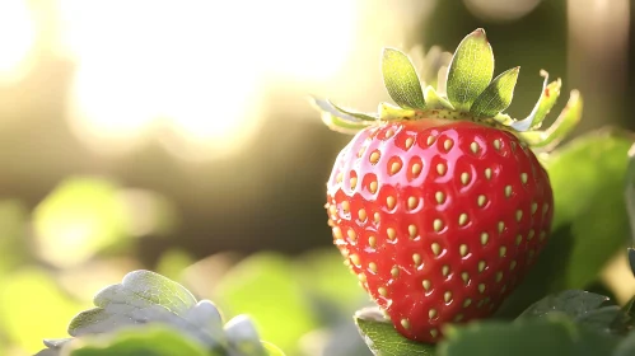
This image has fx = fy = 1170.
### What's your best estimate of how long the red strawberry @ (443, 193) is?
5.0 centimeters

### Not the length, the width: how wide is the green sepal @ (470, 70)?
0.7 centimeters

### How long do you think the green sepal @ (470, 70) is?
1.4 centimeters

### From this photo, how wide is the red strawberry @ (443, 193)?
3.6 centimeters

